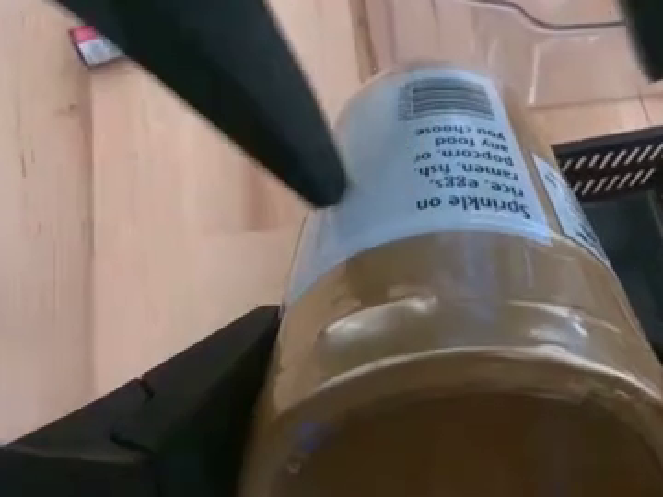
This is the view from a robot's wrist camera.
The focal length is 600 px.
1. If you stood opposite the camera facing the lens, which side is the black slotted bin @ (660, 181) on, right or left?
Left.
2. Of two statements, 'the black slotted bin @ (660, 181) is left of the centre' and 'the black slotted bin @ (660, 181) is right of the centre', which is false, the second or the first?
The first.
